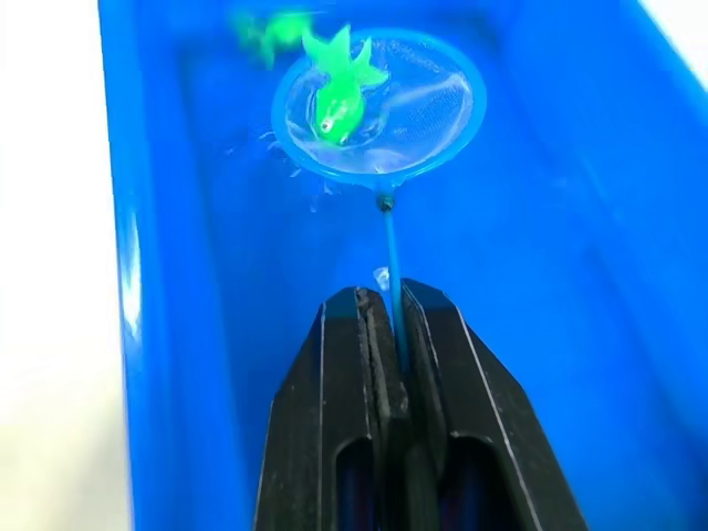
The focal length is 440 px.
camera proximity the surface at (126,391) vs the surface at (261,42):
The surface at (126,391).
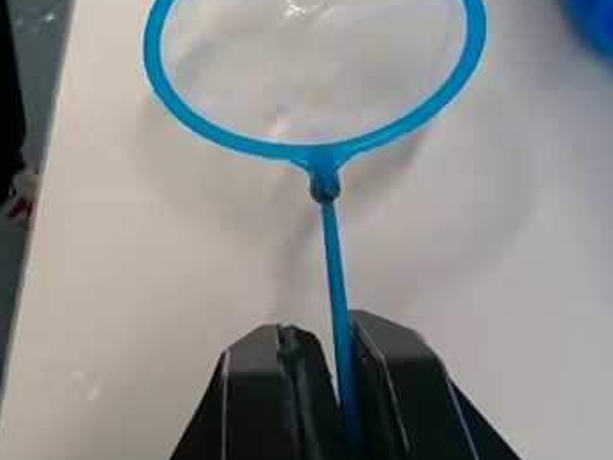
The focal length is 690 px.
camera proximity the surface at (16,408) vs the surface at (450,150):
The surface at (16,408).
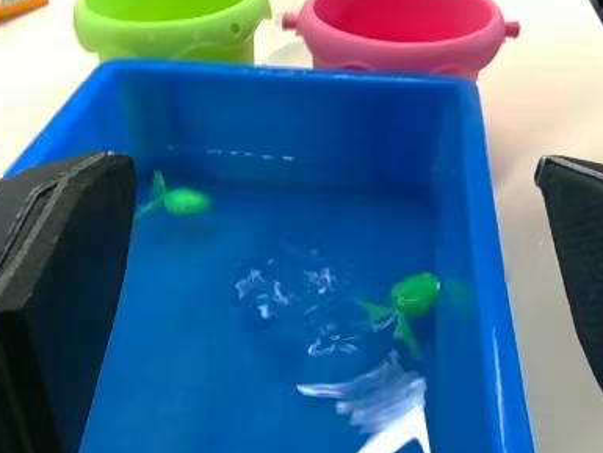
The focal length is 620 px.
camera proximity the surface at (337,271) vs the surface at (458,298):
The surface at (458,298).
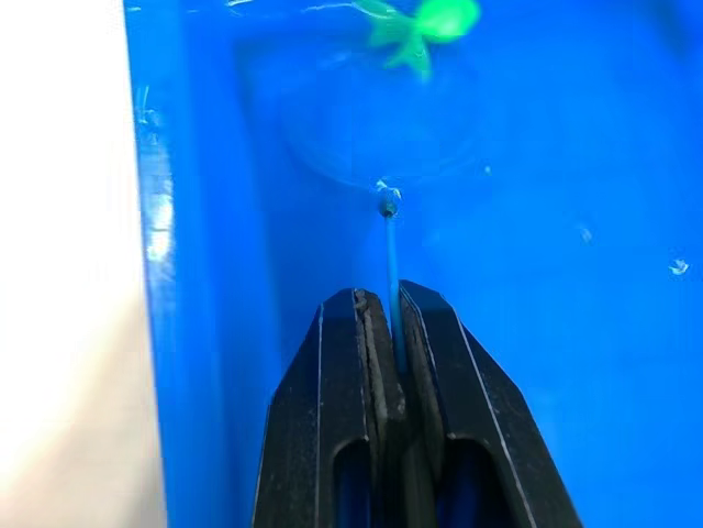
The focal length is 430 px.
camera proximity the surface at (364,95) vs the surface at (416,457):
The surface at (416,457).
